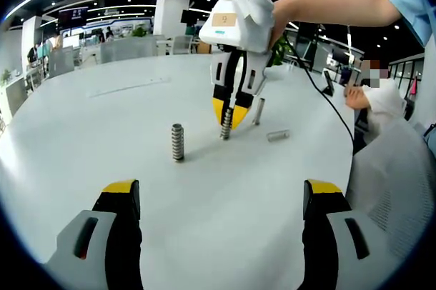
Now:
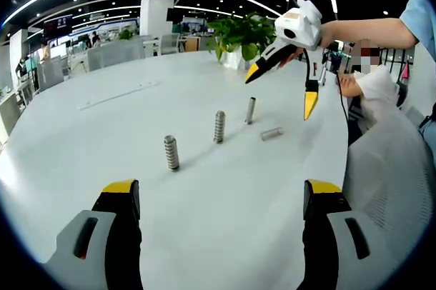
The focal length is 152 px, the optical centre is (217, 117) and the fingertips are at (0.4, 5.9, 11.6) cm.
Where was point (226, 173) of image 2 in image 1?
[231, 169]
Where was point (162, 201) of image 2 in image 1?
[164, 191]
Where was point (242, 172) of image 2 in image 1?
[246, 169]
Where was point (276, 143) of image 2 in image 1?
[281, 145]
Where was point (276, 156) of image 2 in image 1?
[281, 157]
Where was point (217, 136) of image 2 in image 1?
[224, 132]
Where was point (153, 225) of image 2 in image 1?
[152, 215]
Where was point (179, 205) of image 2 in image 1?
[181, 196]
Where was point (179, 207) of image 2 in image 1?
[180, 198]
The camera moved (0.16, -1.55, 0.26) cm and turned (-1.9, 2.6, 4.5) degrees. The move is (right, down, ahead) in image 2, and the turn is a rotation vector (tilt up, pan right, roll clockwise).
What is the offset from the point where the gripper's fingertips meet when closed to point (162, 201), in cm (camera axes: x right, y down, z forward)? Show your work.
Same point in image 1: (164, 191)
Lens distortion: too large to triangulate
Depth by eye ≈ 16.0 cm
Right of the camera ≈ -6.9 cm
Down from the camera ≈ 10.6 cm
From the fingertips = (right, down, depth) - fingertips = (-6.9, 10.6, 16.0) - (0.4, 5.9, 11.6) = (-7.3, 4.7, 4.4) cm
Between the fingers? no
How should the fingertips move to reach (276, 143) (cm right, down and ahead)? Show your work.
Same point in image 1: (281, 145)
Lens distortion: small
Without the rotation = (281, 145) rotated by (1.9, -2.6, -4.5) degrees = (274, 135)
Shift in y = 135 - 143 = -8 px, too small to triangulate
Depth by eye ≈ 26.8 cm
Right of the camera ≈ 11.0 cm
Down from the camera ≈ 5.0 cm
From the fingertips = (right, down, depth) - fingertips = (11.0, 5.0, 26.8) - (0.4, 5.9, 11.6) = (10.6, -0.9, 15.2) cm
Between the fingers? no
